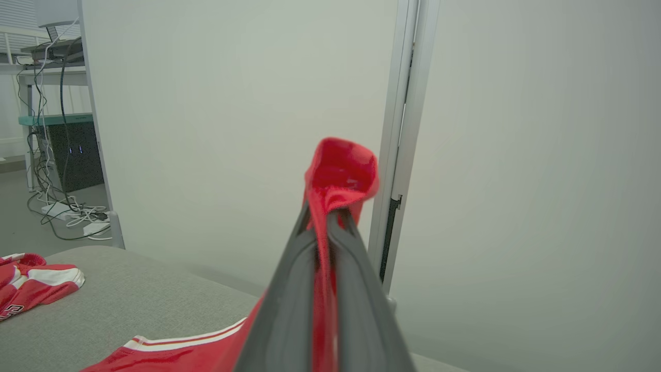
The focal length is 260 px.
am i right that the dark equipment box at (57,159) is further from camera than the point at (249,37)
yes
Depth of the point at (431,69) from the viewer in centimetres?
I'd say 46.5 cm.
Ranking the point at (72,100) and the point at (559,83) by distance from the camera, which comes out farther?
The point at (72,100) is the farther one.
